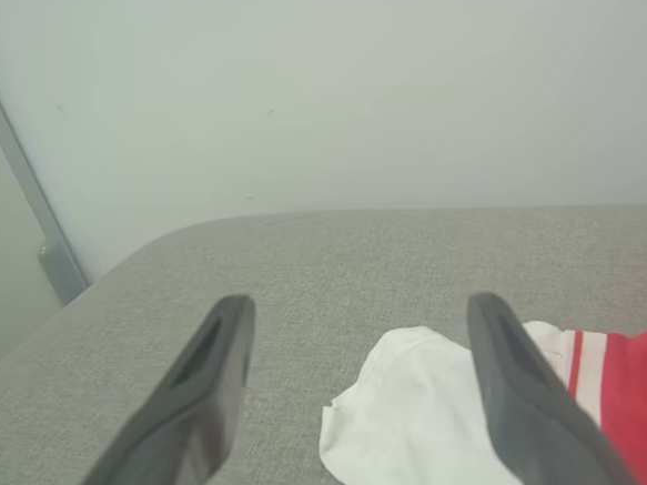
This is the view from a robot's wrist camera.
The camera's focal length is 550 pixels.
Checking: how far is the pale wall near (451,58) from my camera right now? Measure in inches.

The depth is 22.4 inches.

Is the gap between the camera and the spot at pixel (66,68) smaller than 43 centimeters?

nope

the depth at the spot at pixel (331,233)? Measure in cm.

44.8 centimeters, roughly.

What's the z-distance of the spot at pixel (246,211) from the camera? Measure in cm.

I'd say 76.1 centimeters.

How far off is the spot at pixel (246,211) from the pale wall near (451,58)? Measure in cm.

roughly 34.0 centimeters

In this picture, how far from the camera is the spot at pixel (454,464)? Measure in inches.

It's roughly 8.0 inches from the lens.

